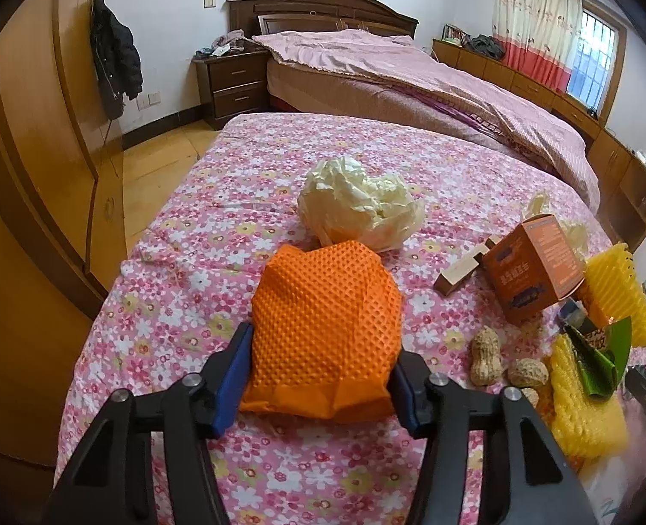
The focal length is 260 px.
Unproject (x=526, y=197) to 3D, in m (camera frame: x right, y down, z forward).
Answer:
(0.233, -0.074, 0.227)

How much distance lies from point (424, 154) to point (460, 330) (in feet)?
0.665

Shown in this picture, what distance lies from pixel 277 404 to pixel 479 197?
9.22 inches

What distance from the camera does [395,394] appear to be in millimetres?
81

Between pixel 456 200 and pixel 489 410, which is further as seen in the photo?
pixel 456 200

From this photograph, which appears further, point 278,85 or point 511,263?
point 278,85

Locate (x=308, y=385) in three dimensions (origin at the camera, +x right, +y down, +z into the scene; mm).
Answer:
(-5, 42, 84)

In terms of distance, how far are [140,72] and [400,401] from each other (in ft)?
5.108

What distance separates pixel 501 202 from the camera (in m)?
0.210

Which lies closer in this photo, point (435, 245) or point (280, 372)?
point (280, 372)

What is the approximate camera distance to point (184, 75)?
1280 millimetres

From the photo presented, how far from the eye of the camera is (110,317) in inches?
4.51

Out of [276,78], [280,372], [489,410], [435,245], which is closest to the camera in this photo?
[489,410]

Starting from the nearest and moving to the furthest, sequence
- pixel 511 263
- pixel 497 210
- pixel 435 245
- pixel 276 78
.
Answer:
pixel 511 263 → pixel 435 245 → pixel 497 210 → pixel 276 78

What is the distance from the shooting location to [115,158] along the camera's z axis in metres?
0.968

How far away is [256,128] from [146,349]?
0.833 ft

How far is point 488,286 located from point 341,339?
0.118 meters

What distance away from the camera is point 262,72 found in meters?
1.338

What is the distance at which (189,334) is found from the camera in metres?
0.116

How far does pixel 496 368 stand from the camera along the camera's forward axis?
0.333 feet

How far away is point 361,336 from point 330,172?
7.7 cm

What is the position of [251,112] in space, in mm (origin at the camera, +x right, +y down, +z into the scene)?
(-479, -1011, 1516)

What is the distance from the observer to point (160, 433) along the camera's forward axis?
82mm
